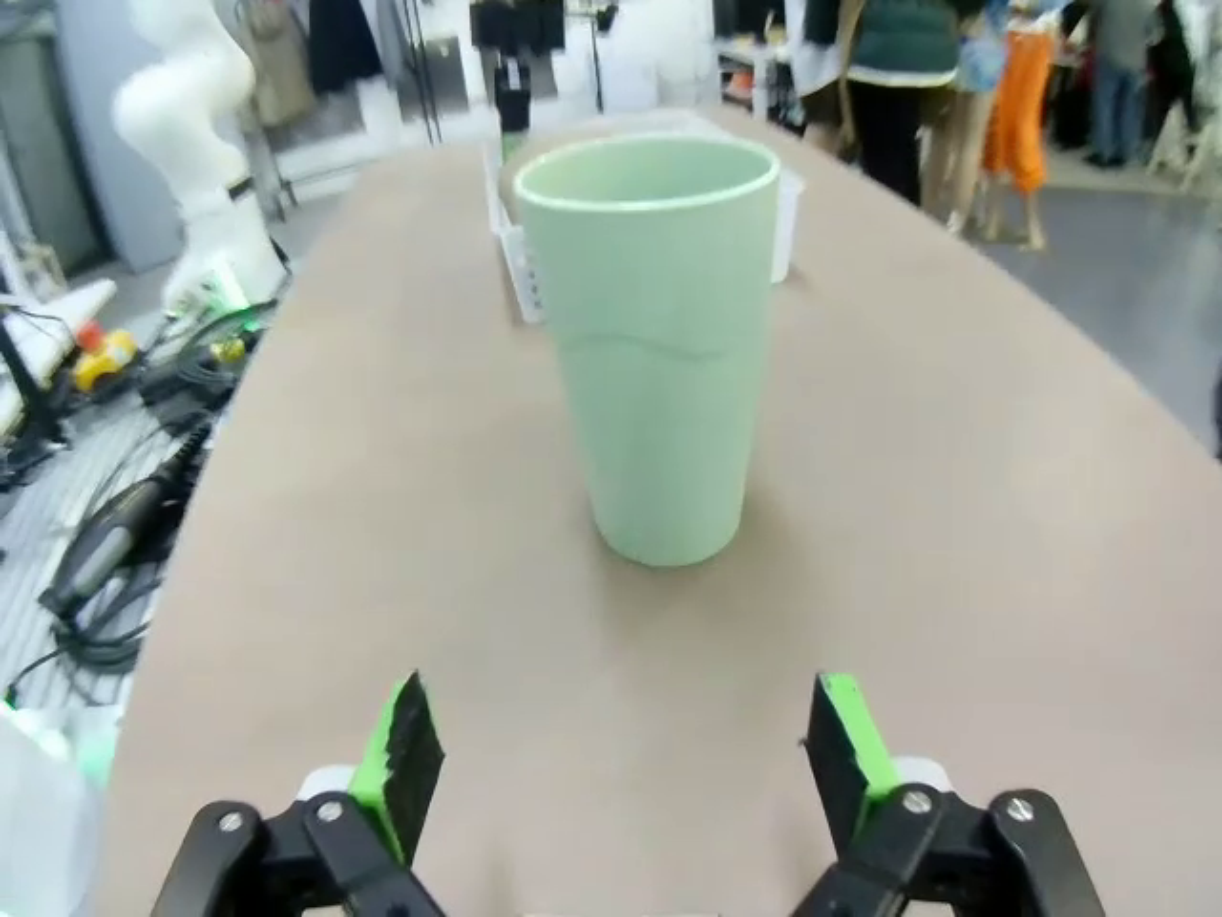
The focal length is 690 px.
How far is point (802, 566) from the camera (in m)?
0.282
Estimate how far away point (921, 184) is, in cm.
211.1
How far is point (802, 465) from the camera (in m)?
0.329
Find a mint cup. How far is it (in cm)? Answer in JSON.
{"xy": [653, 344], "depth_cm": 21.1}
